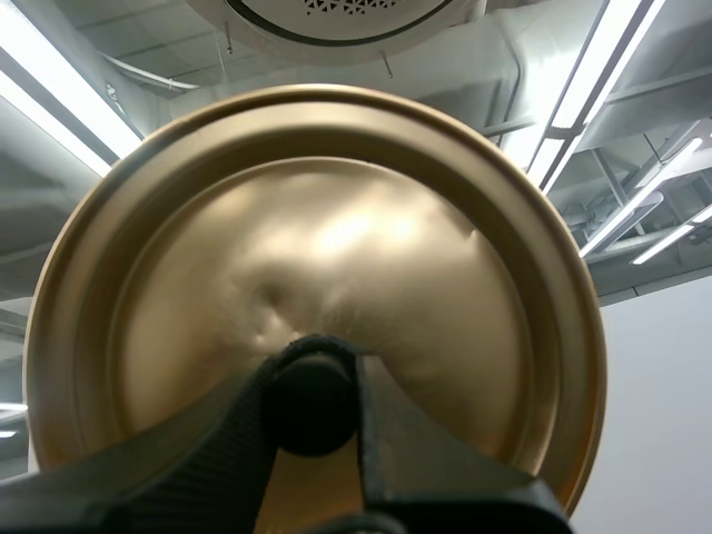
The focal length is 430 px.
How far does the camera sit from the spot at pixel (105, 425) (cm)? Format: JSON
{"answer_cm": 14}
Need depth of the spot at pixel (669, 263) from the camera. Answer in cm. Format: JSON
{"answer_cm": 474}
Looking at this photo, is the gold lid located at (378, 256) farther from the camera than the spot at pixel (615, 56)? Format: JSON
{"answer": false}
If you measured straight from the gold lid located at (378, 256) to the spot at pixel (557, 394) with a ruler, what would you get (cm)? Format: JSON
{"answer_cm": 7}
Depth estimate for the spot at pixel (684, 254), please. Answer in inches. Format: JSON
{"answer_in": 184}
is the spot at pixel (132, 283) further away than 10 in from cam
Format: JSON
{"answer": false}
